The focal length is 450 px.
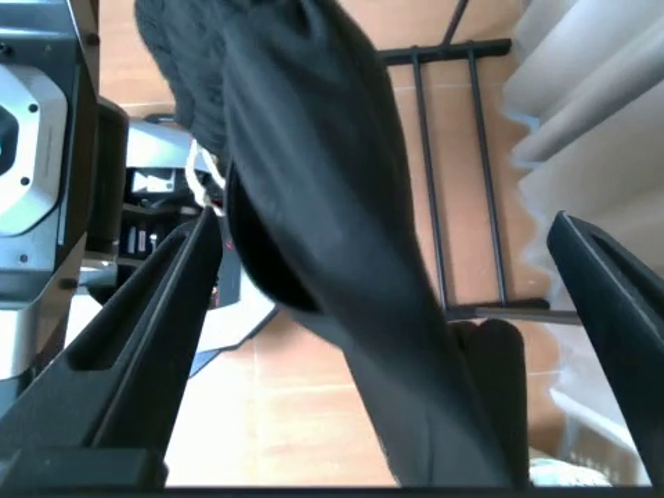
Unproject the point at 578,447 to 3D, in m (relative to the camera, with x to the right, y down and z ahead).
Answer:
(0.648, 0.521, 1.132)

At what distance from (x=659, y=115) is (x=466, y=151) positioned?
572mm

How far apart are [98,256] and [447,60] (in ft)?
3.908

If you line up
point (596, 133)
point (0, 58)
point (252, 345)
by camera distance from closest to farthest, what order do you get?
1. point (0, 58)
2. point (596, 133)
3. point (252, 345)

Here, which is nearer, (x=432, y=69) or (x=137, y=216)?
(x=137, y=216)

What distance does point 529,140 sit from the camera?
1221mm

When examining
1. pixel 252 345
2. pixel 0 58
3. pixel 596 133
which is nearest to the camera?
pixel 0 58

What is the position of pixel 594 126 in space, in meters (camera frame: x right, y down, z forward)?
(0.598, -0.279, 0.985)

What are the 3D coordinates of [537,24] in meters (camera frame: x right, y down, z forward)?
(0.566, -0.619, 1.196)

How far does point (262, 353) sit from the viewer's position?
1220mm

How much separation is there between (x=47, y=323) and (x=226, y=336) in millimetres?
605

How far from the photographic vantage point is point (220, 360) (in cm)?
121.7

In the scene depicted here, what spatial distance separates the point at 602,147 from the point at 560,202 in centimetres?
25.2

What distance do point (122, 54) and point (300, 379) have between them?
1032 mm

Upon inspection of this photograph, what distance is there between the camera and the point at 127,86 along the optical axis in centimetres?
126.4

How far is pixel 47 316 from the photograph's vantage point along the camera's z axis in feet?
1.202

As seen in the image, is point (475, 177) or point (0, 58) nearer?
point (0, 58)

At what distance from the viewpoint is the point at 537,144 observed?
3.890 ft

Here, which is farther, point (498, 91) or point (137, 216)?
point (498, 91)

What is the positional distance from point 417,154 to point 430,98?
180 millimetres

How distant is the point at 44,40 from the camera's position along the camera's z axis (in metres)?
0.393

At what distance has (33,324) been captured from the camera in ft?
1.157

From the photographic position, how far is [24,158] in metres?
0.367
